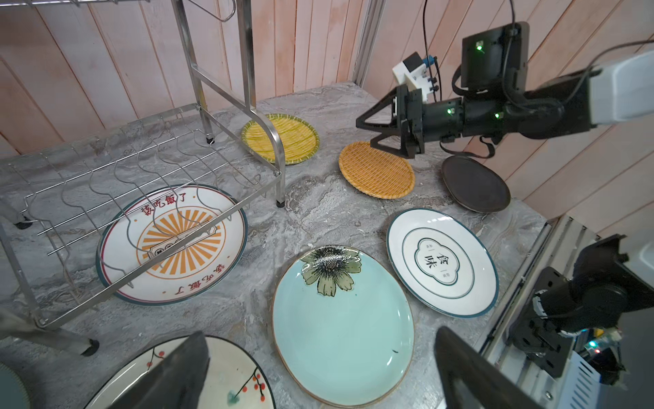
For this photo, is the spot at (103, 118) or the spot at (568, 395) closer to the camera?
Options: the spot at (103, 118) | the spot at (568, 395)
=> the spot at (568, 395)
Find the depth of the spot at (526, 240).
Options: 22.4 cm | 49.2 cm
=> 49.2 cm
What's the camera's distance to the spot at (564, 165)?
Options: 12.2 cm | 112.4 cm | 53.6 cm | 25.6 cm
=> 53.6 cm
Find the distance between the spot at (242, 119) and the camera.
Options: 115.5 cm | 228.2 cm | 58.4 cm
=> 58.4 cm
